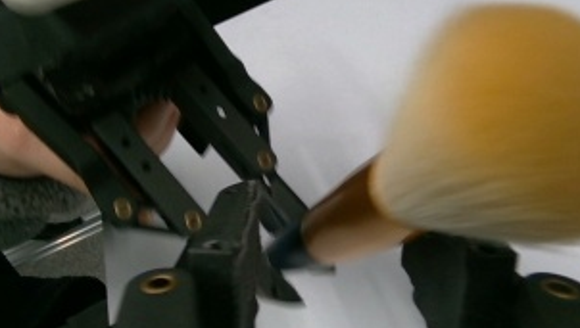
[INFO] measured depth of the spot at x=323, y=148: 0.300 meters
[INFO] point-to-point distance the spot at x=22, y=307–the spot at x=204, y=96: 0.313 meters
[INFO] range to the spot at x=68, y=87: 0.145 meters
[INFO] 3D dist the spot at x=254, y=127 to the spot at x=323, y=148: 0.131 meters
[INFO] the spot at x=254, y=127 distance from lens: 0.175 meters
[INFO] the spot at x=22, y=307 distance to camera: 0.355 meters
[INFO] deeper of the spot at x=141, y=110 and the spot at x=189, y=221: the spot at x=141, y=110
